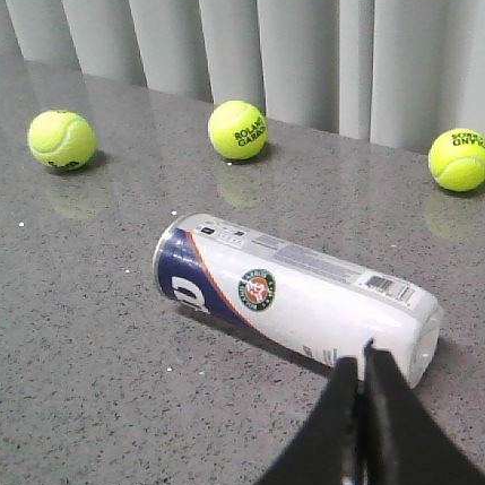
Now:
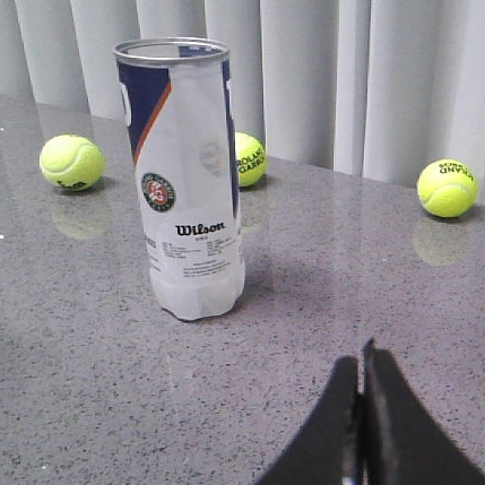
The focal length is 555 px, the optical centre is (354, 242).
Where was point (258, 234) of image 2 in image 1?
[260, 218]
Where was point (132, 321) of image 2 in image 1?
[132, 328]
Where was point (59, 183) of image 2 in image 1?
[50, 164]
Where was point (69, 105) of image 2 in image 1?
[59, 61]
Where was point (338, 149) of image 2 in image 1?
[343, 113]
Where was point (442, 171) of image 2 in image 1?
[455, 142]
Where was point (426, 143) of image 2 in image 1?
[438, 108]
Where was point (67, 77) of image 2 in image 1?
[54, 33]
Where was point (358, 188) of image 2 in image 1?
[366, 156]
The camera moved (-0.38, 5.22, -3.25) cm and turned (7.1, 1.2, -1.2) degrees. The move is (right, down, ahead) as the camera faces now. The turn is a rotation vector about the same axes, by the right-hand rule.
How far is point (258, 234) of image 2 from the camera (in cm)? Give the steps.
Same point in image 1: (260, 218)
Lens distortion: small
Corrected for the turn = (260, 218) rotated by (-7.1, -1.2, 1.2) degrees = (248, 285)
Parallax in y = 285 − 234 = 51 px
Pixels from centre = 285 − 242 = 43 px
Depth = (focal length × move down − pixels from centre × move ahead) ÷ parallax = (555 × 5.22 − 43 × (-3.25)) ÷ 51 = (2897.1 − (-139.75)) ÷ 51 = 3036.85 ÷ 51 = 59.5 cm
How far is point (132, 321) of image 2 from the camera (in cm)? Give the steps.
Same point in image 1: (132, 328)
Lens distortion: small
Corrected for the turn = (132, 328) rotated by (-7.1, -1.2, 1.2) degrees = (110, 396)
Parallax in y = 396 − 321 = 75 px
Pixels from centre = 396 − 242 = 154 px
Depth = (focal length × move down − pixels from centre × move ahead) ÷ parallax = (555 × 5.22 − 154 × (-3.25)) ÷ 75 = (2897.1 − (-500.5)) ÷ 75 = 3397.6 ÷ 75 = 45.3 cm
